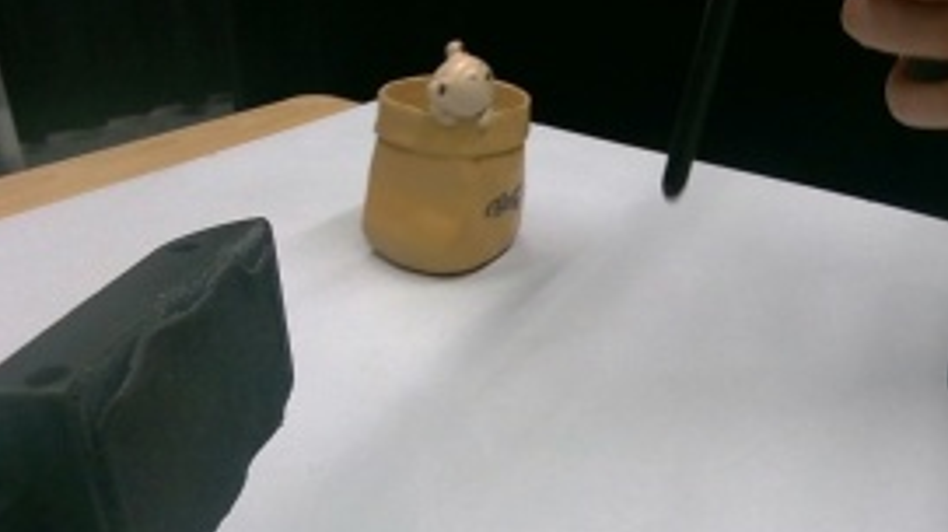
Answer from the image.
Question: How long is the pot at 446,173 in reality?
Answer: 10.4 centimetres.

